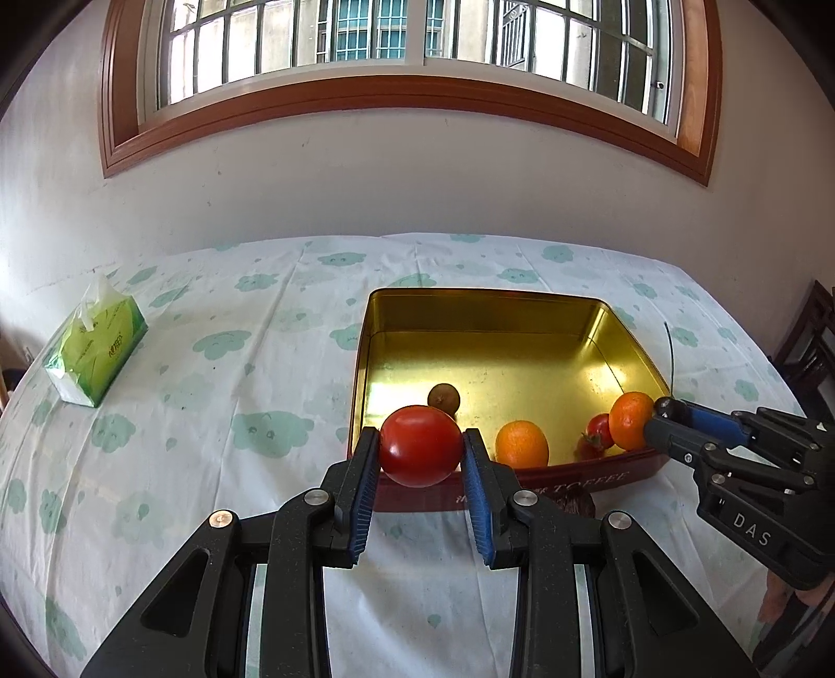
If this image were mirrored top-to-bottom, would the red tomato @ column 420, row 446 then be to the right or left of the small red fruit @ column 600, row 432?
left
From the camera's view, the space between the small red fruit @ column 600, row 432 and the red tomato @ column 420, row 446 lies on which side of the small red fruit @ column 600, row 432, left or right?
left
